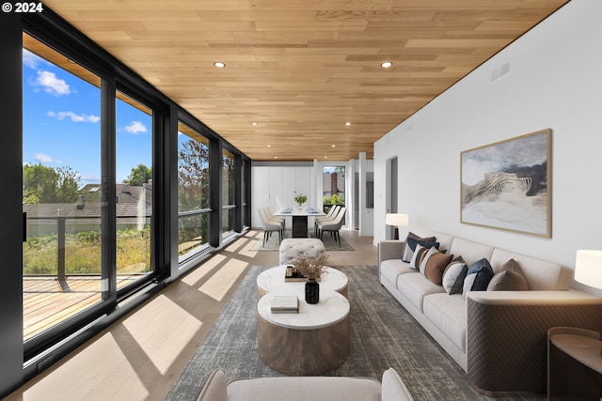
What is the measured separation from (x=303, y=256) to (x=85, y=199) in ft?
7.39

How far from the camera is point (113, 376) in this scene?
6.91ft

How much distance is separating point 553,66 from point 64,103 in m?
4.31

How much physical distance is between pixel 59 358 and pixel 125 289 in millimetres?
1184

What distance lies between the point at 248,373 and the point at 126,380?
35.8 inches

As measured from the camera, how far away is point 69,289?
2.61 meters

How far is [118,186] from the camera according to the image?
321 cm

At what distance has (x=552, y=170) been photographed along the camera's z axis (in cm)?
227

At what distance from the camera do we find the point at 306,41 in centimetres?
257

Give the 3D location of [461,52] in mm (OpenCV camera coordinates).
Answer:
(1639, -1519, 2791)

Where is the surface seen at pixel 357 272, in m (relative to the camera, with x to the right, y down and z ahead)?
(1.01, 1.28, 4.84)

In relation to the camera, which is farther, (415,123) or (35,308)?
(415,123)

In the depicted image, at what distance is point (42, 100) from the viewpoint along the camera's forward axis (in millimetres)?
2355

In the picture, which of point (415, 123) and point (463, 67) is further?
point (415, 123)

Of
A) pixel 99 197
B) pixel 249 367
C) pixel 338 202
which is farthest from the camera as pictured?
pixel 338 202

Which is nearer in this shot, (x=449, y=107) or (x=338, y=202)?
(x=449, y=107)

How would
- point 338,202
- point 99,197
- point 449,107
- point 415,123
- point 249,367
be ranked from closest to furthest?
point 249,367
point 99,197
point 449,107
point 415,123
point 338,202

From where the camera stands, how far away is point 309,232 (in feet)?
32.9

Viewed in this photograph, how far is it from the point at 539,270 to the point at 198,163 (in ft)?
18.8

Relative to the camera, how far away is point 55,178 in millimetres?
2441

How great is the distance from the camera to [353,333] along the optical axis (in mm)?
2715

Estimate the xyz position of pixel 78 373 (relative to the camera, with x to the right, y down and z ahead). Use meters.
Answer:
(-1.74, 1.35, 2.13)

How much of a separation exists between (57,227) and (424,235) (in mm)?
4666
